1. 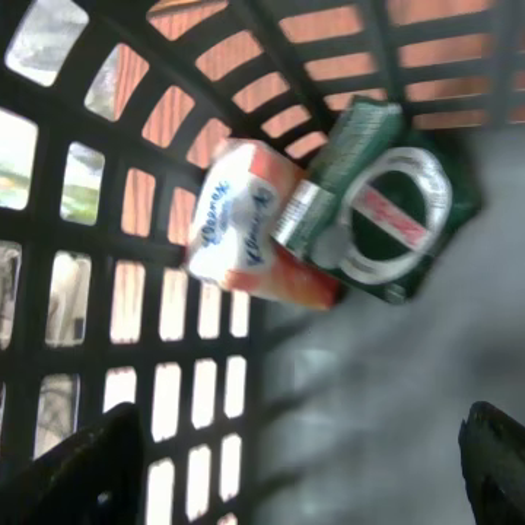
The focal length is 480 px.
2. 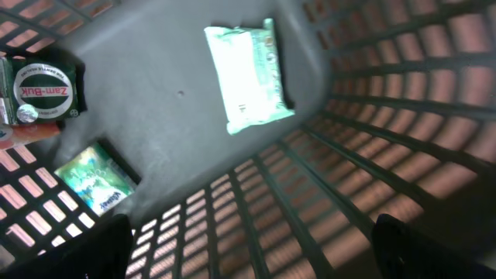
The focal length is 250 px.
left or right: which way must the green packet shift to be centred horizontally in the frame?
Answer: Right.
